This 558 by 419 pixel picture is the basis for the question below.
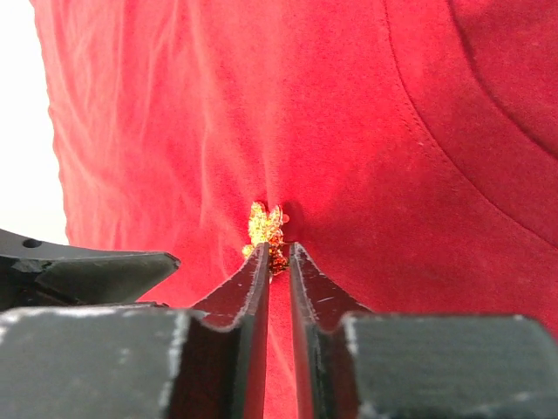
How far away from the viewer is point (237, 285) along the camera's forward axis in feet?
0.31

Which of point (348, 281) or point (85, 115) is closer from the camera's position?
point (348, 281)

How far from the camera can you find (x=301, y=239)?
156 millimetres

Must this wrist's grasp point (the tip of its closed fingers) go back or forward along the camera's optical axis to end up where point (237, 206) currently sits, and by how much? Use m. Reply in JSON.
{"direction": "forward", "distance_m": 0.039}

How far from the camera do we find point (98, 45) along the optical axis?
1.028 feet

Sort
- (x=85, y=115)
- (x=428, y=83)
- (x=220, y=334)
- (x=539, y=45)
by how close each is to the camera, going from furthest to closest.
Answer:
(x=85, y=115) → (x=428, y=83) → (x=539, y=45) → (x=220, y=334)

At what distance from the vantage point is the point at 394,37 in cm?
11.1

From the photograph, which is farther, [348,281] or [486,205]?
[348,281]

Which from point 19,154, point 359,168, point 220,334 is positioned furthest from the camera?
point 19,154

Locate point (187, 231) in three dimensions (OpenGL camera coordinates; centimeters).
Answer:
(-6.5, -1.4, -23.4)

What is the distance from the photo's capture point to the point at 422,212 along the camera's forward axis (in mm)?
113

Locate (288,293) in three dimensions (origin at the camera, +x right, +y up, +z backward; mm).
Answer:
(3, -39, -164)

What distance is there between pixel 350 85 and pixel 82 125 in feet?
1.19

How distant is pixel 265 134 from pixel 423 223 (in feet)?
0.28

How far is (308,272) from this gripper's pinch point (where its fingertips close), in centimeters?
4.5

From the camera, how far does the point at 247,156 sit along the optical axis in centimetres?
17.8

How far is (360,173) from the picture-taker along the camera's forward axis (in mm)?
129

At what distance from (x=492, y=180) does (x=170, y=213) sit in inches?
8.32

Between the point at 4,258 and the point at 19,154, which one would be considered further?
the point at 19,154

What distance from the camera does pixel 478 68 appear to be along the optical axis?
95mm

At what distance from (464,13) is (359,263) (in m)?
0.09

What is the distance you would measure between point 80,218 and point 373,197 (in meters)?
0.43

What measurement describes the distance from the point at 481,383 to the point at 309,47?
0.452 feet

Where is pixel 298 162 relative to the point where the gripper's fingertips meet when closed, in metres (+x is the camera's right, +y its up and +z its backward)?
(0.008, 0.039, -0.003)

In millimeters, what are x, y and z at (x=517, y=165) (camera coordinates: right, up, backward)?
(63, 12, -91)

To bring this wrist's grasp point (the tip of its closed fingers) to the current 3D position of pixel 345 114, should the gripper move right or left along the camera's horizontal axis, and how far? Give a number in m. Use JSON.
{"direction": "right", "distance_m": 0.025}

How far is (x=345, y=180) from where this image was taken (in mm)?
135
